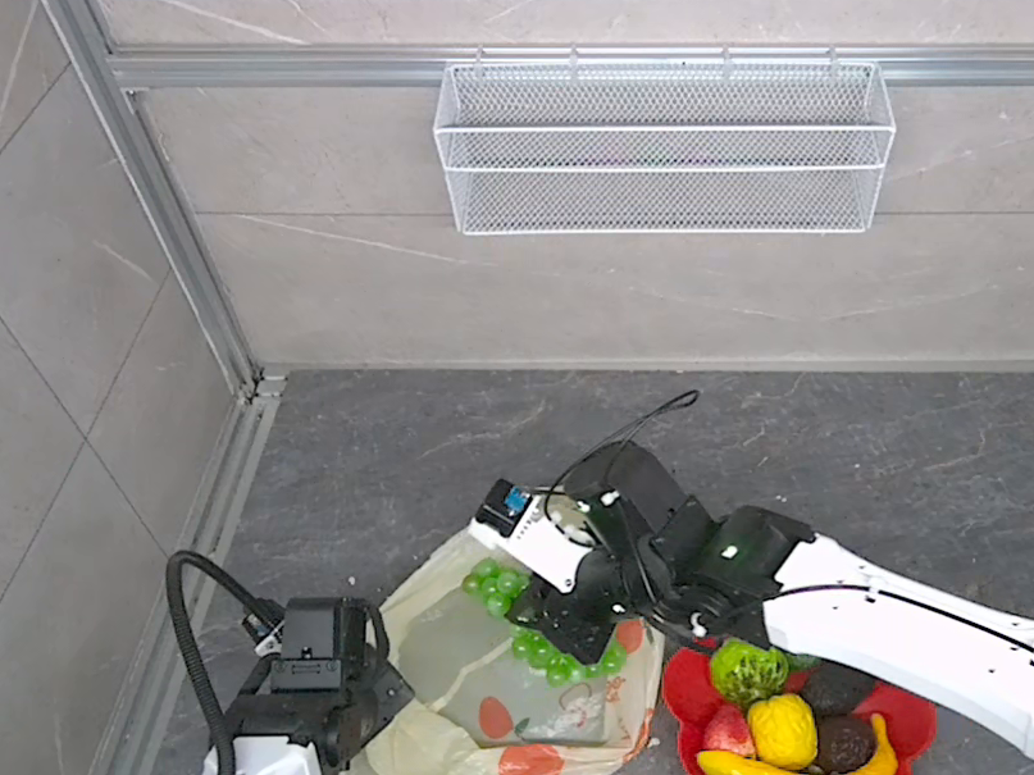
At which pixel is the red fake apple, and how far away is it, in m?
(727, 730), 0.863 m
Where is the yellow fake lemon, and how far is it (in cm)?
(783, 729), 85.8 cm
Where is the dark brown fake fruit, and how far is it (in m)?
(845, 743), 0.852 m
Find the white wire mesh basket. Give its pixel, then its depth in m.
(573, 140), 0.921 m
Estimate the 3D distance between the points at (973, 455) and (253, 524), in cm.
86.3
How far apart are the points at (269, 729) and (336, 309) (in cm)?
71.7
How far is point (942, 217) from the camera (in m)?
1.080
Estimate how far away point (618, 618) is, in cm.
69.4
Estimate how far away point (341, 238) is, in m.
1.114
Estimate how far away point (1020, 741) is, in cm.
50.5
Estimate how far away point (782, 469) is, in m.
1.131
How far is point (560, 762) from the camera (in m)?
0.836
